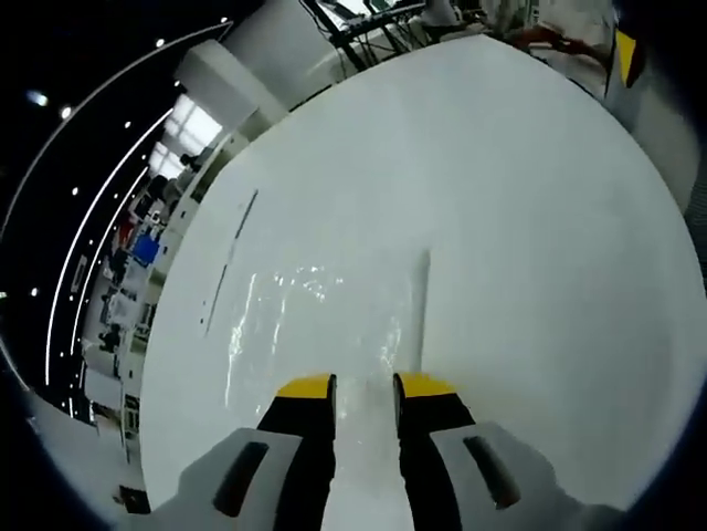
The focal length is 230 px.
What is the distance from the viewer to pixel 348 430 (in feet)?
0.43

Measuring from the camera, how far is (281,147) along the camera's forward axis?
48.9 centimetres

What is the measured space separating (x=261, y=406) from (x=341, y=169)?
283 mm

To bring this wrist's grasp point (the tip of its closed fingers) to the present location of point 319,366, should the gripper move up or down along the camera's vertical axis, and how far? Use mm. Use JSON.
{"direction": "down", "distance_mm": 28}

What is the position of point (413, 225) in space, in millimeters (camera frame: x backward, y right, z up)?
(-183, 43, 33)

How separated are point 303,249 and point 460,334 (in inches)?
7.04

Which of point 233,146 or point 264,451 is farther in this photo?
point 233,146

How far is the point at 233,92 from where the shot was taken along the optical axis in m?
2.81

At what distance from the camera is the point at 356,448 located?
123 mm

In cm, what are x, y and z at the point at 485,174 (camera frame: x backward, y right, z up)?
(-16.6, 10.5, 7.7)

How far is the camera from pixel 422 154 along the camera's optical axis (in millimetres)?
216

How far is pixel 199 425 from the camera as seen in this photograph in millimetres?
215

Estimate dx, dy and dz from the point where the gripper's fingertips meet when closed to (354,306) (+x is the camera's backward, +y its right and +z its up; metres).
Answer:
(-0.054, -0.002, 0.019)

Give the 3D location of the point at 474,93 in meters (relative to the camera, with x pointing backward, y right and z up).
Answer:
(-0.221, 0.152, 0.229)

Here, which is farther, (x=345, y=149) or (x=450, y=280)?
(x=345, y=149)

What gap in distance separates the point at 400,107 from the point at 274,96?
5039 mm

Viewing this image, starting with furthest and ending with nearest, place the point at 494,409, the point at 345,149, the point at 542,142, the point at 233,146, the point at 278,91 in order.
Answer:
the point at 278,91, the point at 233,146, the point at 345,149, the point at 542,142, the point at 494,409

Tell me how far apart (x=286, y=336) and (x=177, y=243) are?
7.351 feet

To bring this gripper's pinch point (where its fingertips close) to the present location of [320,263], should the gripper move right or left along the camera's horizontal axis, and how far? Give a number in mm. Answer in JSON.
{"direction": "left", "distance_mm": 35}

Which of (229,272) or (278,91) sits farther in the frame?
(278,91)

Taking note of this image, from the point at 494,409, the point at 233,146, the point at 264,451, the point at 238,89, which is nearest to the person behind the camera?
the point at 264,451

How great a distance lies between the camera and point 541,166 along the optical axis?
13.8 centimetres

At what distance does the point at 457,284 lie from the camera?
143mm

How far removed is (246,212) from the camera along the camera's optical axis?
400mm

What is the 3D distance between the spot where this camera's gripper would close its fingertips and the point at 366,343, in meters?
0.04

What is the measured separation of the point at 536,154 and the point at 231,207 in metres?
0.57

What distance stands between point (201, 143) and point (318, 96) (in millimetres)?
5274
